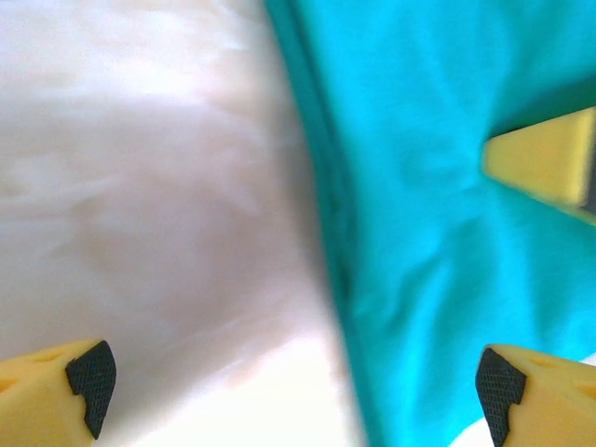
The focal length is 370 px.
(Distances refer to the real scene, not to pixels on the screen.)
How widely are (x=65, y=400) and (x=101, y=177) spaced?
59 mm

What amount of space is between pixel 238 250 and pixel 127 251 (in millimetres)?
36

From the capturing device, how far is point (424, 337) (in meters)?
0.15

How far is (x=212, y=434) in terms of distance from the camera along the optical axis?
112mm

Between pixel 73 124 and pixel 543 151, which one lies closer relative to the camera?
pixel 73 124

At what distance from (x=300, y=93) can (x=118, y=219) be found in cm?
8.6

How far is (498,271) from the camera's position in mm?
167

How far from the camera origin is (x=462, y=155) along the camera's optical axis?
6.25 inches

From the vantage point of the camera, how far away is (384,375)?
144 mm

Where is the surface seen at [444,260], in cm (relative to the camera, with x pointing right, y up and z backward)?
(6.5, -1.4, -15.7)

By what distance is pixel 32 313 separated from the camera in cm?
9.2

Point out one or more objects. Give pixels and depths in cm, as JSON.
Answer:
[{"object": "teal hem", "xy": [337, 205], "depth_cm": 14.4}]

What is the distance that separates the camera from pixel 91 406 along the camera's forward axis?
8.6cm

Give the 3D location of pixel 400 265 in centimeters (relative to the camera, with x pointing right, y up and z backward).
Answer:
(4.4, -1.6, -14.8)

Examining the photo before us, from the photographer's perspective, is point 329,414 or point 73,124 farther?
point 329,414

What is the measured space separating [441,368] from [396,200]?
0.08 meters

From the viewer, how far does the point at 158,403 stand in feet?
0.34

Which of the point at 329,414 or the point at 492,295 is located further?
the point at 492,295
